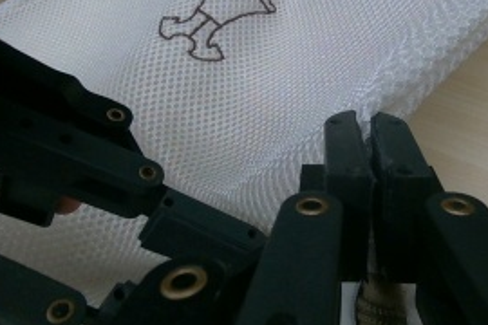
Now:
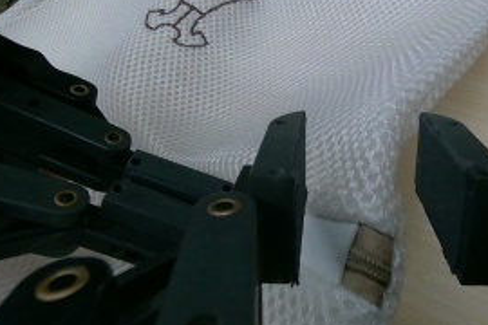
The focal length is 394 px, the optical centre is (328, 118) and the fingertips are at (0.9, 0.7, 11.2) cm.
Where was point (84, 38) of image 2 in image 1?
[92, 41]
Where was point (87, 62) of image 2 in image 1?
[95, 69]
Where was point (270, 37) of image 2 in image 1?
[285, 52]
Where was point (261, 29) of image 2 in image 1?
[277, 44]
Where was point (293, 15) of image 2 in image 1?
[309, 27]
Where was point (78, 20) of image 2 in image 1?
[86, 18]
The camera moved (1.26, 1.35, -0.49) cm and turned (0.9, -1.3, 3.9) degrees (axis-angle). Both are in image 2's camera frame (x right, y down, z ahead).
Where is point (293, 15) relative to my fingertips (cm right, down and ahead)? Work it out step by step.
In image 1: (309, 27)
Lens distortion: small
Without the rotation = (309, 27) rotated by (-0.9, 1.3, -3.9) degrees = (312, 35)
Shift in y = 35 - 15 = 20 px
Pixels from centre = 35 - 118 = -83 px
Depth = (focal length × move down - pixels from centre × move ahead) / shift = (394 × 1.35 - (-83) × (-0.49)) / 20 = (531.9 - 40.67) / 20 = 491.23 / 20 = 24.6 cm
Right of the camera = (x - centre x) × depth / focal length = (293 - 328) × 24.6 / 394 = -2.2 cm
Down from the camera = (y - centre y) × depth / focal length = (15 - 118) × 24.6 / 394 = -6.4 cm
Offset = (right, down, depth) - fingertips = (-2.2, -6.4, 24.6) - (0.9, 0.7, 11.2) = (-3.1, -7.1, 13.4) cm
If I closed now, would that point be between the fingertips? no
